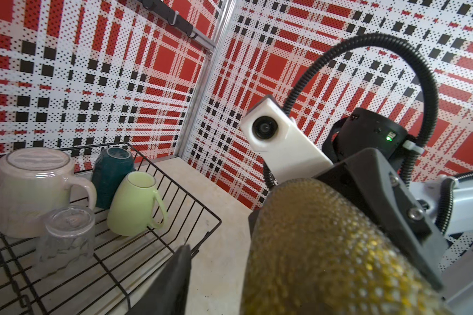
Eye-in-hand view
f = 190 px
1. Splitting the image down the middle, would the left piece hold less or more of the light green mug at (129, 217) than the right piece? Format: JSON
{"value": "more"}
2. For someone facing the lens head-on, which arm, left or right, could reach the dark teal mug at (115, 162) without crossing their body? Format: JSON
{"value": "right"}
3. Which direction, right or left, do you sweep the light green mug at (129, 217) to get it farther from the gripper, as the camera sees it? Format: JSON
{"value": "left"}
